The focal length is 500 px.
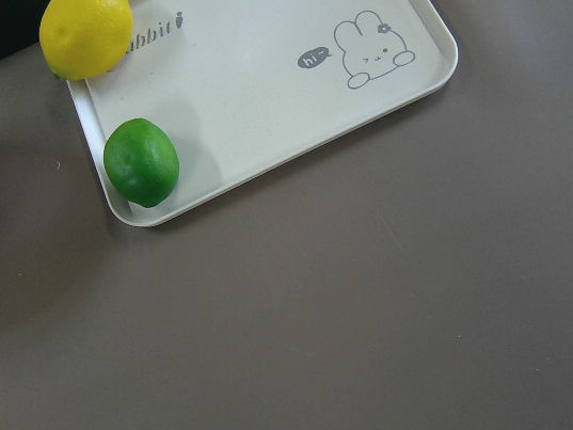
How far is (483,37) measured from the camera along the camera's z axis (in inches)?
15.68

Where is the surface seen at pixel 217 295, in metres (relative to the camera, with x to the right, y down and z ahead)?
(-0.053, 0.062, 0.383)

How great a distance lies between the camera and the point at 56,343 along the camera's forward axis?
0.397 meters

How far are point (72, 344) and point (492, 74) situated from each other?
1.292ft

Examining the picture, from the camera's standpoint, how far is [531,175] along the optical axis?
0.362 m

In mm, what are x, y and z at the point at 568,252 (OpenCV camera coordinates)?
(200, 26, 343)

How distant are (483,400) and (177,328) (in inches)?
8.94

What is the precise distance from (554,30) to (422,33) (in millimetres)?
103

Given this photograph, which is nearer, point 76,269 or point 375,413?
point 375,413

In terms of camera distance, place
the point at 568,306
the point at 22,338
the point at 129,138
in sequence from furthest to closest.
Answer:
the point at 22,338 → the point at 129,138 → the point at 568,306

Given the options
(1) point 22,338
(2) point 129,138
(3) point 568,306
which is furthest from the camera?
(1) point 22,338

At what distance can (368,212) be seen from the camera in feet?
1.240

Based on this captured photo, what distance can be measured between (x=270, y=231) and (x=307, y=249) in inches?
1.31

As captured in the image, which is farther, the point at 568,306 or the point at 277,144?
the point at 277,144

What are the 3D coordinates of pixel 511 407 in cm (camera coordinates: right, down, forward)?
(15.1, 12.9, 32.4)

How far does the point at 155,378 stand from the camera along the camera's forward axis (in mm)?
375

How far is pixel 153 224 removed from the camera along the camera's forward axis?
0.397 m

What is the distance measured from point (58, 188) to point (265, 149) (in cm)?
18.3

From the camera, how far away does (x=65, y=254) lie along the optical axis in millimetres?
416

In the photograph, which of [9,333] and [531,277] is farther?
[9,333]

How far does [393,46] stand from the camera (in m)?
0.409

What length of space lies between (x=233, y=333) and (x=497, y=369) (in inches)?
7.48

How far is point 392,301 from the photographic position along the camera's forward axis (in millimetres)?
357
